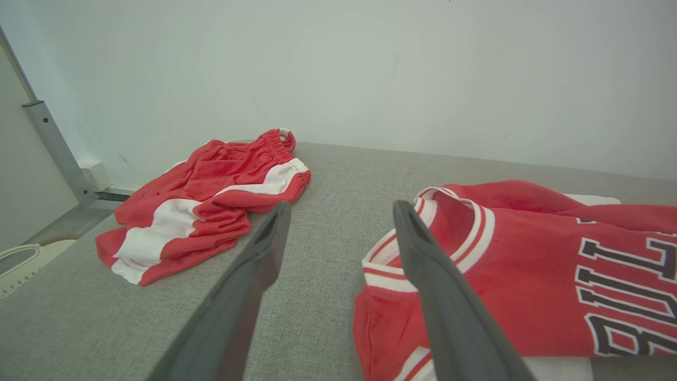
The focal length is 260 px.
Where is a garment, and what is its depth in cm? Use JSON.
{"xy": [182, 216], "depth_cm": 23.7}
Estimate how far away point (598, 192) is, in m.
0.341
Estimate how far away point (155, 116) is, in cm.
68.2
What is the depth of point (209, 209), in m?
0.235
